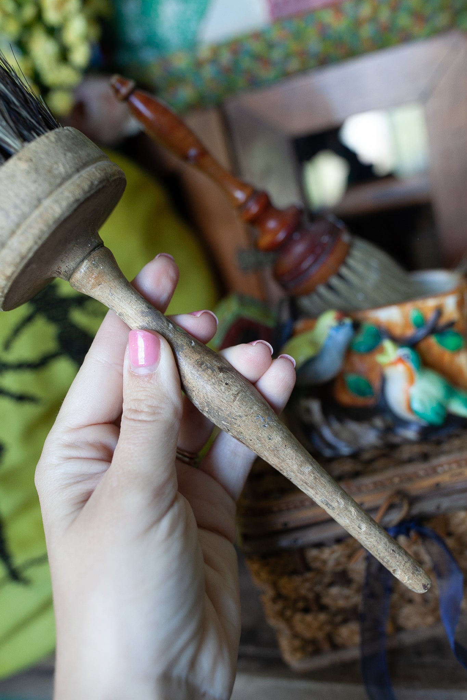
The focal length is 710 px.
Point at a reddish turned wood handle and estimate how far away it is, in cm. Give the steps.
Pixel: (204, 162)
Opposite edges: (112, 78), (288, 237)
Size in pixels = sqrt((288 - 112)**2 + (237 - 78)**2) = 237 px
Real size ~ 13.4 cm
Depth = focal length * real size / size in pixels = 710 * 13.4 / 237 = 40.1 cm
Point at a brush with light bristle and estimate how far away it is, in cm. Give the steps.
Pixel: (287, 231)
Opposite edges: (111, 84), (384, 304)
Size in pixels = sqrt((384 - 111)**2 + (304 - 84)**2) = 351 px
Real size ~ 20.1 cm
Depth = focal length * real size / size in pixels = 710 * 20.1 / 351 = 40.7 cm
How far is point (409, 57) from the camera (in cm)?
46.2
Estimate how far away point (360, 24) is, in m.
0.452
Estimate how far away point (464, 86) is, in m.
0.460
